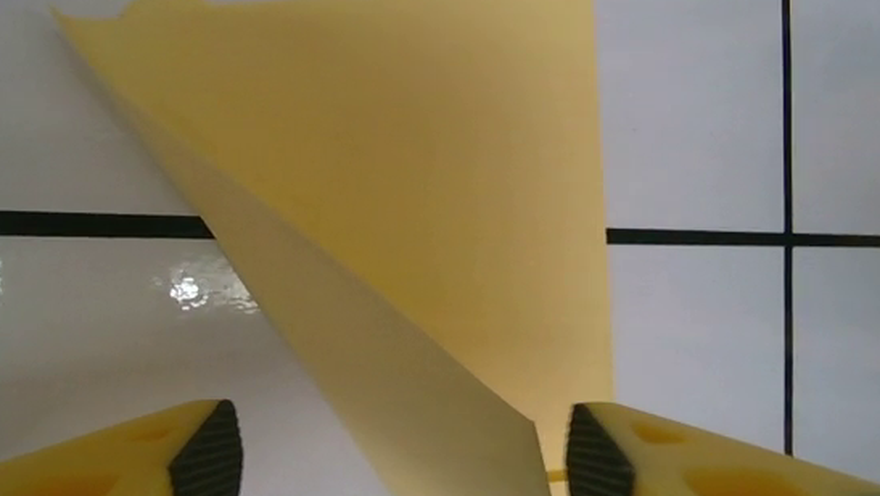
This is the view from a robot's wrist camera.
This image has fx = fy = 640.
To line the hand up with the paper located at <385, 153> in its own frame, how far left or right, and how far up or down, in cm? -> left 0.3 cm, then up 2.5 cm
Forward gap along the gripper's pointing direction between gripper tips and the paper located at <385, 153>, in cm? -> 4.7 cm
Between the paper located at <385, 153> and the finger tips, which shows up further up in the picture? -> the paper located at <385, 153>
